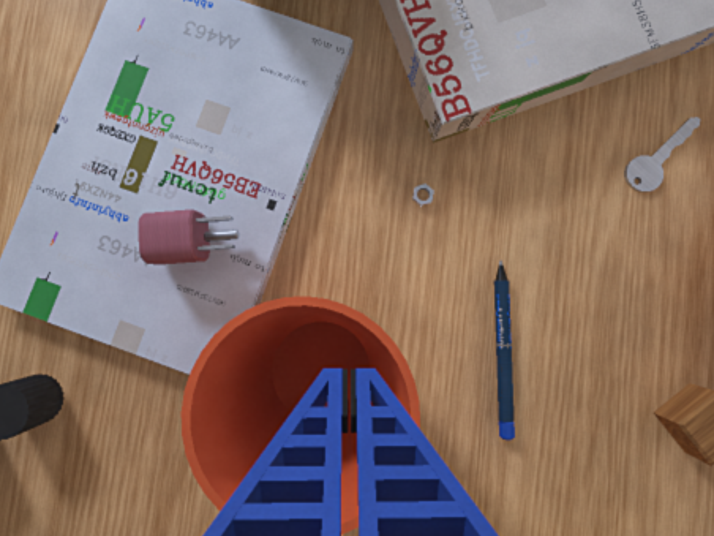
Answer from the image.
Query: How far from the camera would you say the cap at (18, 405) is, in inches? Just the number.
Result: 10
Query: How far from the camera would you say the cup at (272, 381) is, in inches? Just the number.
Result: 11
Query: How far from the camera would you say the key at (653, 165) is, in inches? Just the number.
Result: 11
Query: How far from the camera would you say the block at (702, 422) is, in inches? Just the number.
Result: 10
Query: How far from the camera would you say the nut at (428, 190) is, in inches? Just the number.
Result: 11
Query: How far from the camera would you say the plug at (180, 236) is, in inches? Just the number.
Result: 9
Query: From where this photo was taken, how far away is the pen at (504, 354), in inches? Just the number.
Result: 11
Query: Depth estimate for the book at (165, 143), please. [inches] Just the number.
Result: 11
